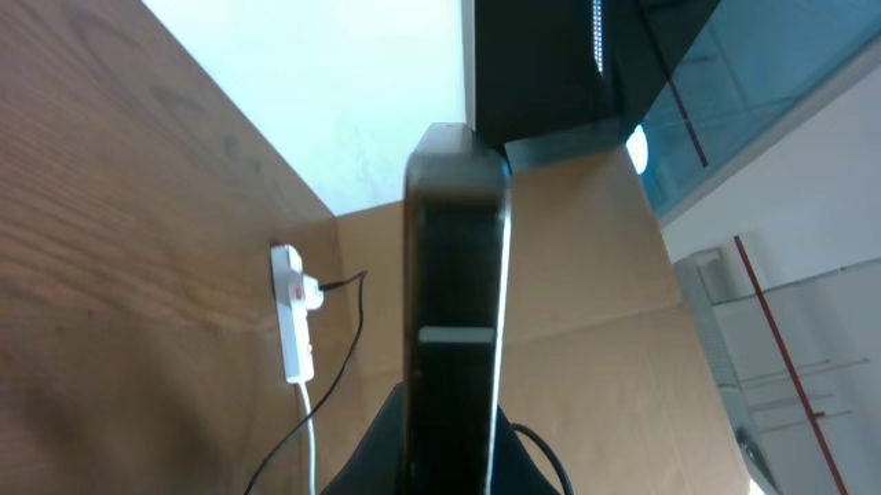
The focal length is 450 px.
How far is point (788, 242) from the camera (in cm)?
259.1
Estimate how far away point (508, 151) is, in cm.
109.1
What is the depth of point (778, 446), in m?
2.872
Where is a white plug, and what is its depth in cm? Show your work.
Pixel: (298, 293)
Edges: (292, 247), (309, 379)
Span in the image = √((309 − 292)² + (379 − 247)²) = 133 px
Physical span ≈ 20.4 cm
Distance = focal length × physical span ÷ span in the image = 450 × 20.4 ÷ 133 = 69.0 cm
